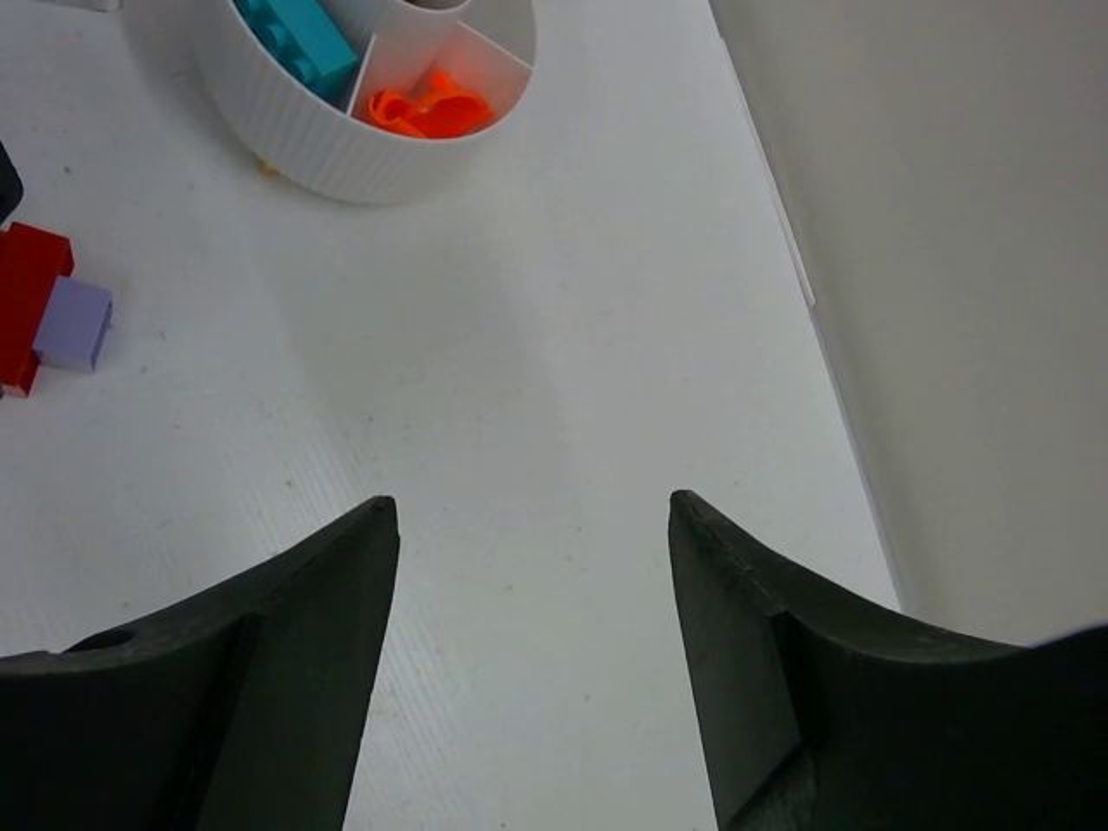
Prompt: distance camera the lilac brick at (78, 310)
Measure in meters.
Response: 0.274m

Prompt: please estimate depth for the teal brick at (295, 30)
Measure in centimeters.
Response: 27.2cm

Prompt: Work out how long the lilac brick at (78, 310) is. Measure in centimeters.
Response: 3.6cm

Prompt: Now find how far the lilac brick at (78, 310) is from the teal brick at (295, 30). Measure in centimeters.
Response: 14.3cm

